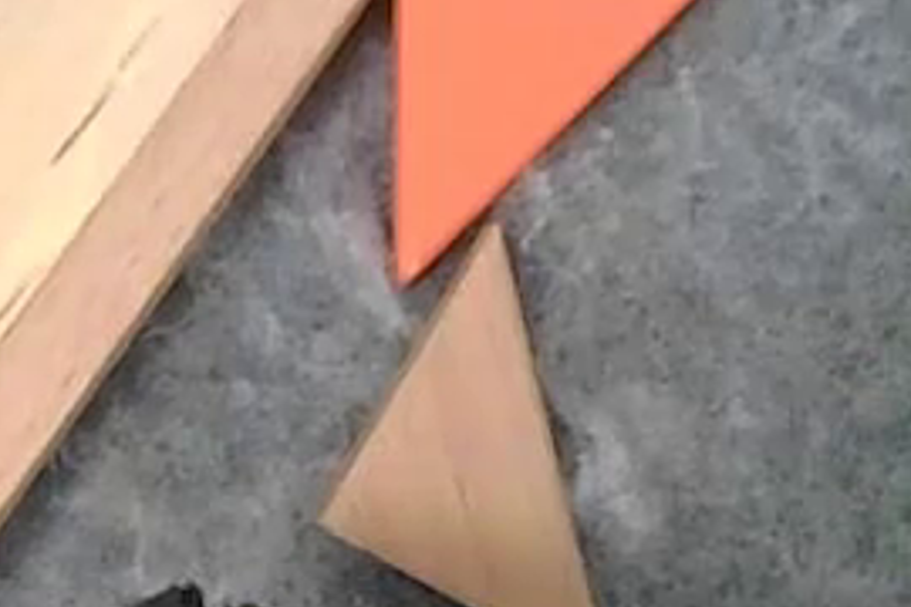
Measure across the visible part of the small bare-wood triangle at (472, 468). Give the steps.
Actual span: about 2.3 cm
Edge pixels: (327, 504), (553, 448)
Span in pixels = sqrt((553 - 327)^2 + (504 - 448)^2) = 233 px
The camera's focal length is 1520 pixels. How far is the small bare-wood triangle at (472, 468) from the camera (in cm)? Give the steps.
Distance from the camera = focal length * actual span / span in pixels = 1520 * 2.3 / 233 = 15.0 cm
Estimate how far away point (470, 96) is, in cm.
15.5
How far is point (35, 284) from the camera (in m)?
0.155
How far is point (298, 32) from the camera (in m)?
0.153
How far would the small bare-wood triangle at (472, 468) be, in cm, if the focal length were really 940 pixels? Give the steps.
Distance from the camera = focal length * actual span / span in pixels = 940 * 2.3 / 233 = 9.3 cm
